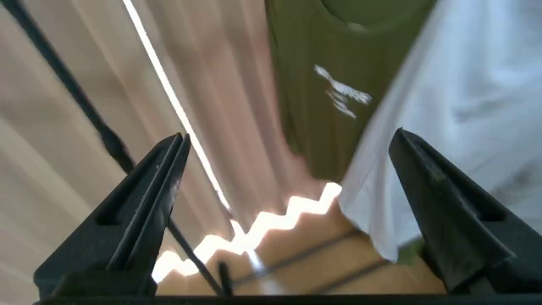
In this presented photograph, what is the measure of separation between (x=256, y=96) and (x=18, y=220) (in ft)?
2.795

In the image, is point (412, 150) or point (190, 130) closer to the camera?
point (412, 150)

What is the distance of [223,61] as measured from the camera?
2.531 ft

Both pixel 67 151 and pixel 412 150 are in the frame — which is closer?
pixel 412 150

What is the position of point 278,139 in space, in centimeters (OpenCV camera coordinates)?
(3.8, -4.0, 98.3)

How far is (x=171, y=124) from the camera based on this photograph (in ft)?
2.740

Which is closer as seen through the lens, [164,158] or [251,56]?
[164,158]

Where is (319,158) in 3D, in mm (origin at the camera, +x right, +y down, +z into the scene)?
(149, 23, 800)

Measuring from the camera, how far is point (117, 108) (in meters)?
0.785

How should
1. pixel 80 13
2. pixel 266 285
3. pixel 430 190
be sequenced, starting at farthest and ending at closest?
pixel 266 285 > pixel 80 13 > pixel 430 190

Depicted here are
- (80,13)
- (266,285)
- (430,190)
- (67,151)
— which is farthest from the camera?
(266,285)

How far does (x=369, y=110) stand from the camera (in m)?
0.578

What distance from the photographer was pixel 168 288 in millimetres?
1172

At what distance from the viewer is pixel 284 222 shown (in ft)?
4.119

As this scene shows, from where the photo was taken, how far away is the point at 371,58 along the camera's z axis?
0.501m

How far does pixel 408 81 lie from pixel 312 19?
8.17 inches

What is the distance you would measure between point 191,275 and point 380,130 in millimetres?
1015

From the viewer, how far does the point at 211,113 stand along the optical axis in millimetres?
868

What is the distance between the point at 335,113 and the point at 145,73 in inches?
19.59

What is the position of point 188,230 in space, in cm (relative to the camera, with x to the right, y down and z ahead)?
(-32.5, 32.7, 115.0)

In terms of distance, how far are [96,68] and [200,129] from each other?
31.2cm

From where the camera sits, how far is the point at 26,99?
69.1cm

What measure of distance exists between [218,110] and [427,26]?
600mm
